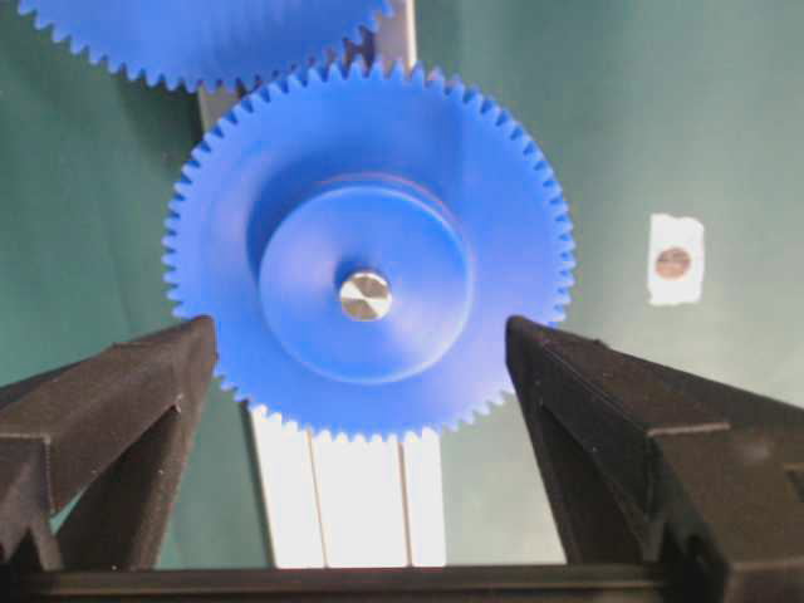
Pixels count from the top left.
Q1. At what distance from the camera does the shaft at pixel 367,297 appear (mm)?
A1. About 184 mm

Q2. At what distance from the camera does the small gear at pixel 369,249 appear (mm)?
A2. About 184 mm

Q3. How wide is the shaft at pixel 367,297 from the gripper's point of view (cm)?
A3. About 1.2 cm

